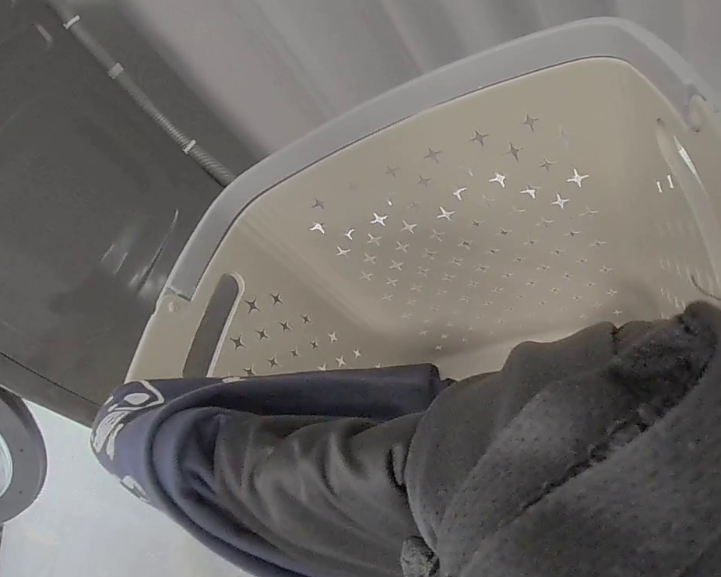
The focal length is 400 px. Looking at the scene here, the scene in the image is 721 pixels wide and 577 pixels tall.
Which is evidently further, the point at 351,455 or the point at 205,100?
the point at 205,100

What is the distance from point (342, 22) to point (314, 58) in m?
0.065

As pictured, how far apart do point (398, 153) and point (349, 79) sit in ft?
1.195

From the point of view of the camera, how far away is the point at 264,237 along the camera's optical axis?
16.24 inches

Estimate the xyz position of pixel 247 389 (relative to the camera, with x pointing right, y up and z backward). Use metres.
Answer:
(-0.070, -0.059, -0.251)

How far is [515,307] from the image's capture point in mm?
439

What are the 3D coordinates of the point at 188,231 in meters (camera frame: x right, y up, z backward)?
(-0.253, 0.083, -0.606)

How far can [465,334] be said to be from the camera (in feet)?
1.663

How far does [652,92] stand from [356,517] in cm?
25.6

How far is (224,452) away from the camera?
0.206m

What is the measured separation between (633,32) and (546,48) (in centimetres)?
6.2

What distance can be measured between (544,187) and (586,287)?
143 mm

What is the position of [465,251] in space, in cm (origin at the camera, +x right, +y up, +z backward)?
(10.0, 3.7, -38.9)

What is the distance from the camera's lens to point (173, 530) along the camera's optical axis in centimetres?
79.3

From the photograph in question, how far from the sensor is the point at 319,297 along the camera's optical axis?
1.502 feet

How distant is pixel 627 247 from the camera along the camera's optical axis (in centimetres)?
30.8

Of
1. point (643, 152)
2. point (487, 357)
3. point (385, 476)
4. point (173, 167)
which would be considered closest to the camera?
point (385, 476)

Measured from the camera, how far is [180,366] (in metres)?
0.331

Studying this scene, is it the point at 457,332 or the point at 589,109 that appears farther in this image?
the point at 457,332

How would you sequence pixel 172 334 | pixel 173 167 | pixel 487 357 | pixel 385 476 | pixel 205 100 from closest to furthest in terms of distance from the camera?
pixel 385 476 → pixel 172 334 → pixel 487 357 → pixel 173 167 → pixel 205 100

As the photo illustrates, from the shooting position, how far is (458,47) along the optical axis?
515mm

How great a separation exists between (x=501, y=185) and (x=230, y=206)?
24.6 centimetres
